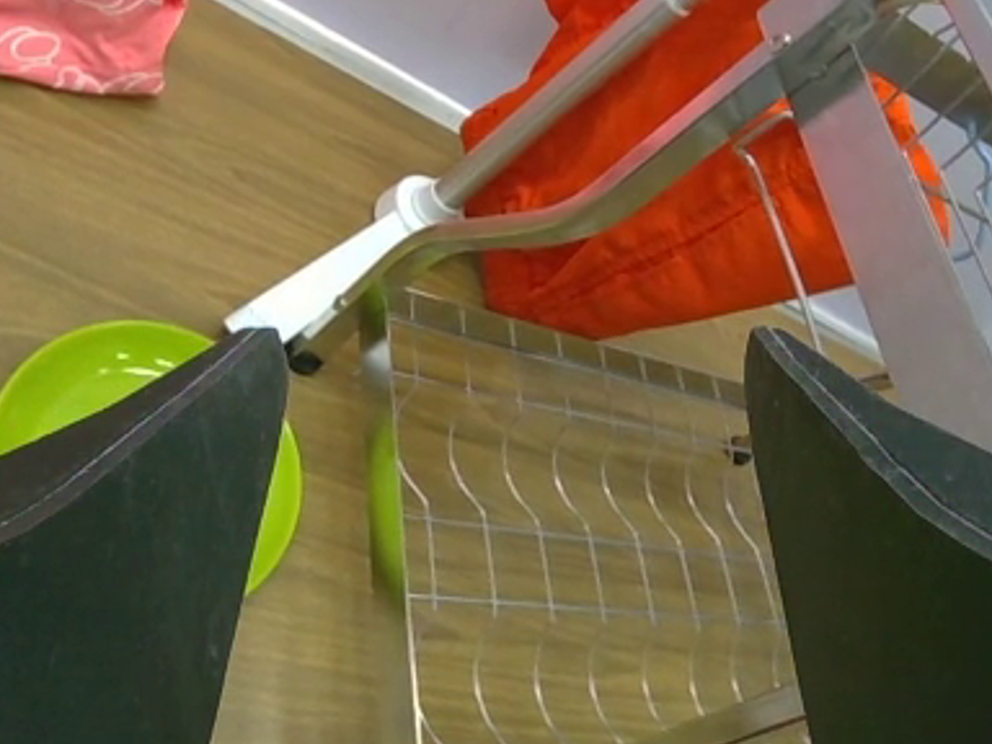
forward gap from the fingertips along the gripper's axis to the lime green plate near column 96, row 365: 18.6 cm
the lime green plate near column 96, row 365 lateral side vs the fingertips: left
